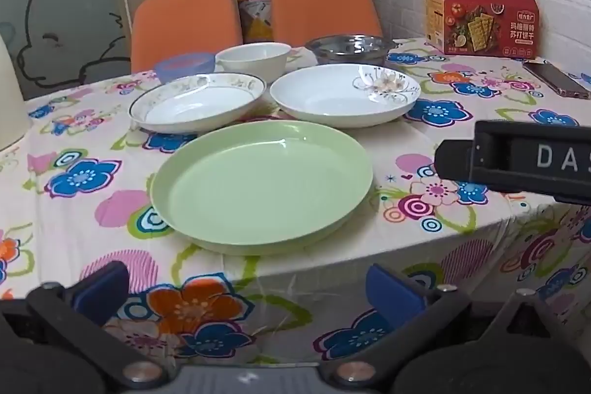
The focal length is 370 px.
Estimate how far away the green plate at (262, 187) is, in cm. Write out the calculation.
Real size ≈ 17.5 cm
Edges: (152, 206), (372, 169)
Size in the image = √((372 − 152)² + (206 − 169)²) = 223 px
Depth = focal length × real size ÷ size in the image = 370 × 17.5 ÷ 223 = 29.0 cm
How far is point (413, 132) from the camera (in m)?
0.356
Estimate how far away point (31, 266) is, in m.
0.248
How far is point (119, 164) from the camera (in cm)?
37.6
